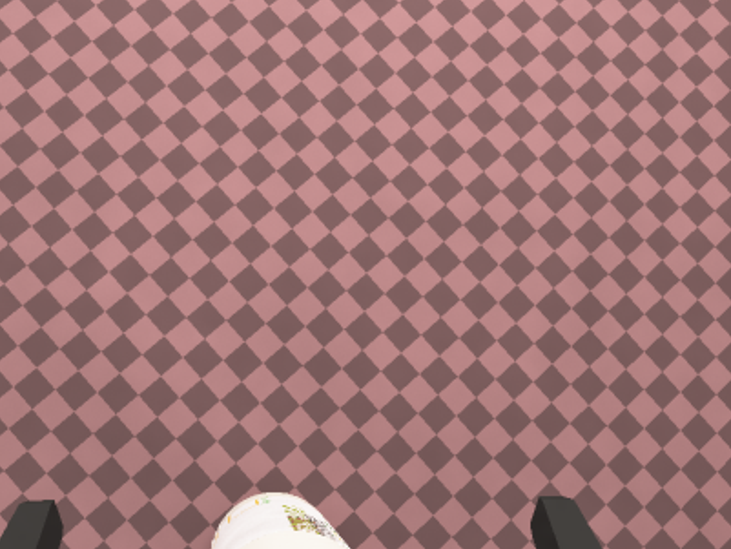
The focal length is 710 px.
<question>Give an estimate of the distance between the point at (4, 57) and the point at (90, 332). Measure in cm. Leave out the unit.</question>
<answer>13.8</answer>
<question>Please tell me the depth of the point at (296, 407) as seen from the camera. Measure in cm. Leave out the unit.</question>
<answer>32.2</answer>
<question>I'm trying to figure out how much farther back the point at (558, 53) is than the point at (4, 57). Any idea in cm? Leave out the unit.</question>
<answer>5.4</answer>
<question>how much further is the point at (666, 84) than the point at (90, 332) from the cam
Measure in cm. Leave out the unit.</question>
<answer>7.8</answer>
<question>Distance, the point at (316, 258) to the point at (558, 53) in cm? Leave out the unit.</question>
<answer>16.5</answer>
<question>In this picture, how far from the camera is the point at (316, 258) in cm? Leave out the unit.</question>
<answer>33.7</answer>
